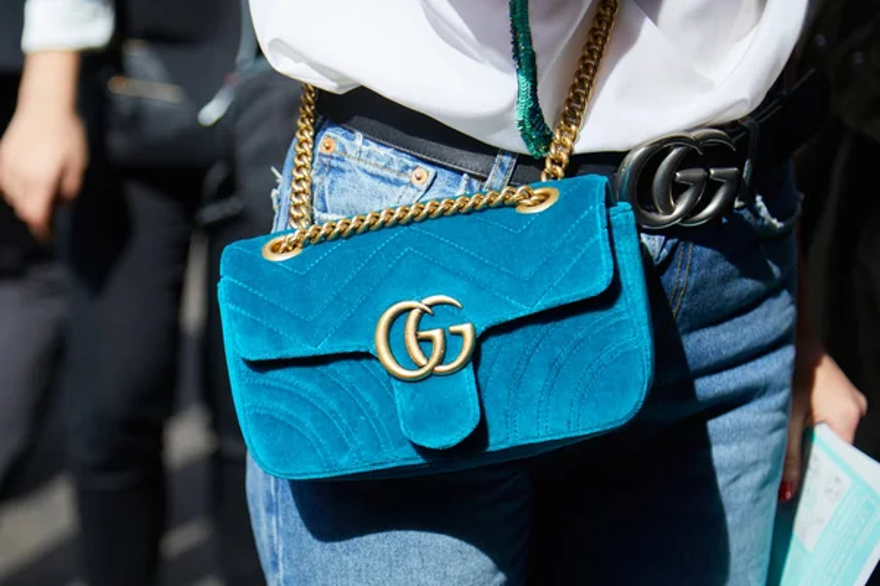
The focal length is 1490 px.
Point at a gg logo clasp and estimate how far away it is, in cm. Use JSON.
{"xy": [423, 336], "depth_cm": 79.1}
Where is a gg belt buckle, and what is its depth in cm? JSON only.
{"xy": [681, 182], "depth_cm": 82.5}
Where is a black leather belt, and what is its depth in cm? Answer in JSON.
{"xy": [635, 170], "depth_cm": 81.3}
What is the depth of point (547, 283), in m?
0.792
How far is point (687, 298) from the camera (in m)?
0.845
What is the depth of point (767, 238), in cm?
89.0
